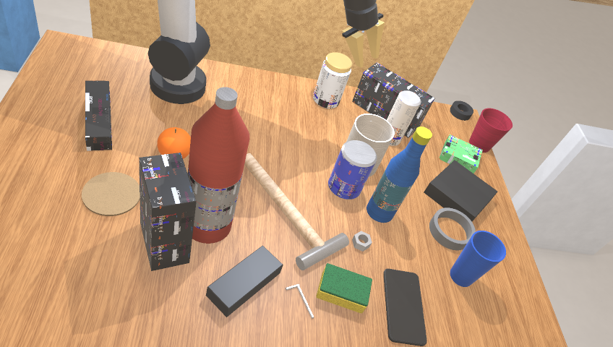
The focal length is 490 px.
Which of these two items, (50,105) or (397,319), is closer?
(397,319)

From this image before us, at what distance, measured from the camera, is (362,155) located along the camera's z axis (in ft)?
3.182

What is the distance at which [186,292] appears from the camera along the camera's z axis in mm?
809

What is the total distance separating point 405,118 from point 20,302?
2.696ft

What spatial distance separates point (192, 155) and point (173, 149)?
0.731 feet

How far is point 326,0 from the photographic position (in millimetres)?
1505

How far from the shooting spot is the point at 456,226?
1.053 meters

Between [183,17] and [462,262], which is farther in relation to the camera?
[183,17]

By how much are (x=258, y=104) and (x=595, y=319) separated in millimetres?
1732

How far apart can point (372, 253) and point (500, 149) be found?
6.384ft

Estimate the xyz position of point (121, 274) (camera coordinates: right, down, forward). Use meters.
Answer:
(-0.304, 0.166, 0.803)

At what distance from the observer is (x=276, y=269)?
2.762ft

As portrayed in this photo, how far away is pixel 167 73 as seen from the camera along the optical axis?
105.4cm

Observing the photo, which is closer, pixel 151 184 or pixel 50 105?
pixel 151 184

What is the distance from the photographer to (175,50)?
3.306 ft

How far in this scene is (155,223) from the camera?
725mm

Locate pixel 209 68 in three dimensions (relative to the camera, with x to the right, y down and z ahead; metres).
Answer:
(-0.240, -0.262, 1.218)
